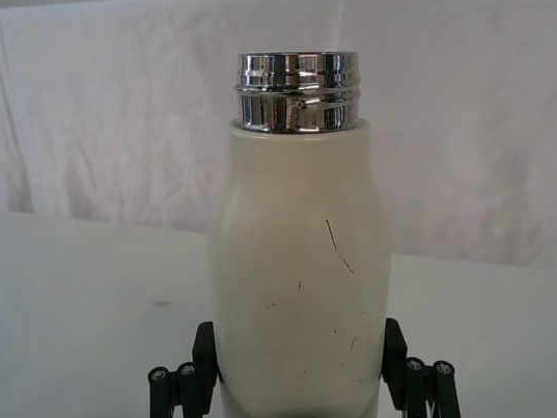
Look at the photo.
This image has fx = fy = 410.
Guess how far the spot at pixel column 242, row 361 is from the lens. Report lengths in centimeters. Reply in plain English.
Approximately 14.1 cm.
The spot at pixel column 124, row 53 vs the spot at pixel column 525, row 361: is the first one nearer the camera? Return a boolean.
false
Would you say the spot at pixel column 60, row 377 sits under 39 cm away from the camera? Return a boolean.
true
